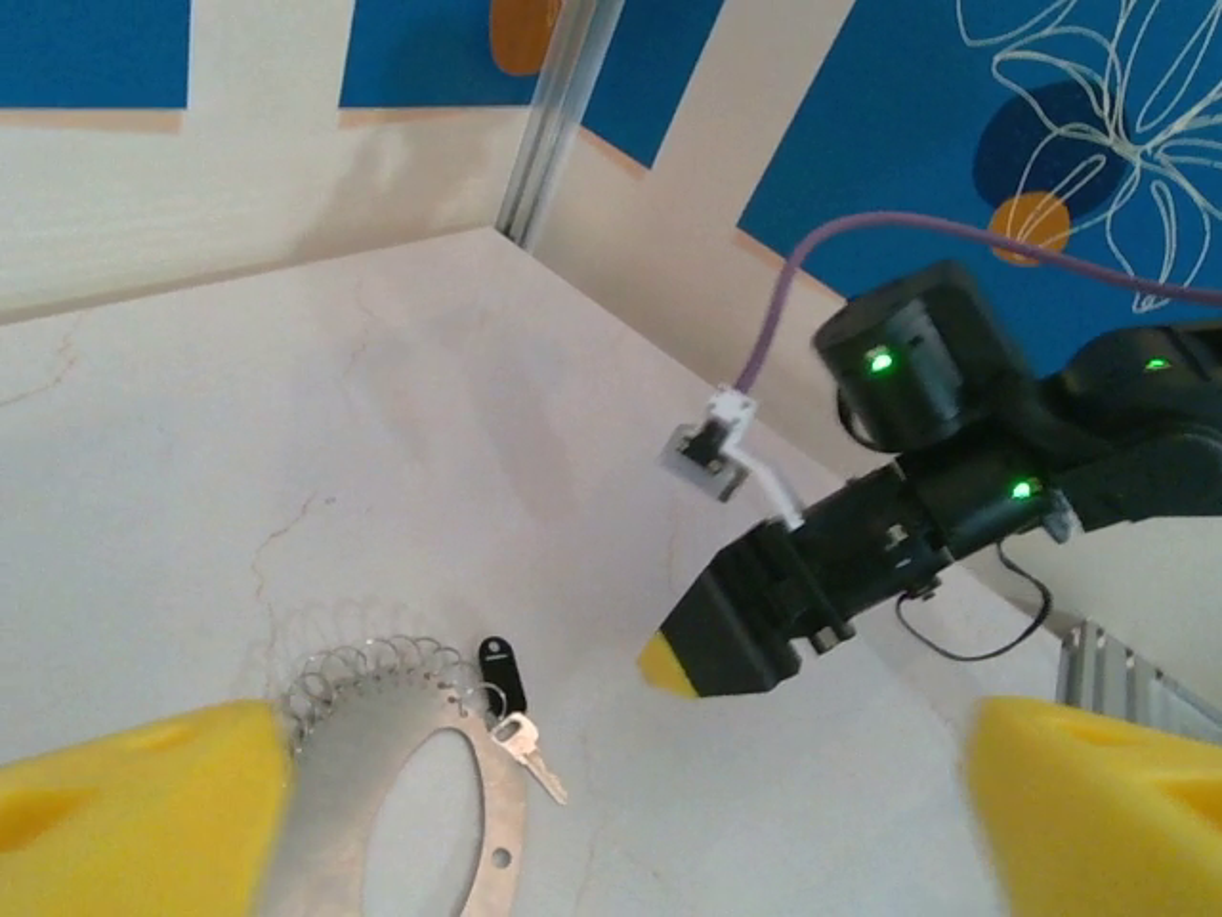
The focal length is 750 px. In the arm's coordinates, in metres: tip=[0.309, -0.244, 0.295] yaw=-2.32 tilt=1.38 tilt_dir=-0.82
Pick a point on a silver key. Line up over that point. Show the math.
Silver key: pixel (516, 734)
Where the gripper would land: below the image
Offset right in the image ≈ 0.048 m
Offset up in the image ≈ 0.173 m
Image right, in the arm's axes = (cos(yaw), sin(yaw)) = (cos(-2.32), sin(-2.32)) = (-0.681, -0.732)
Image up, in the arm's axes = (-sin(yaw), cos(yaw)) = (0.732, -0.681)
Move = offset right * image right + offset up * image up = 0.048 * (-0.681, -0.732) + 0.173 * (0.732, -0.681) = (0.094, -0.153) m
Target = tip + move = (0.309, -0.244) + (0.094, -0.153) = (0.403, -0.397) m
Distance to move = sqrt(0.094^2 + (-0.153)^2) = 0.180 m
Lined up already (within 0.02 m)? 0.180 >= 0.02, so no
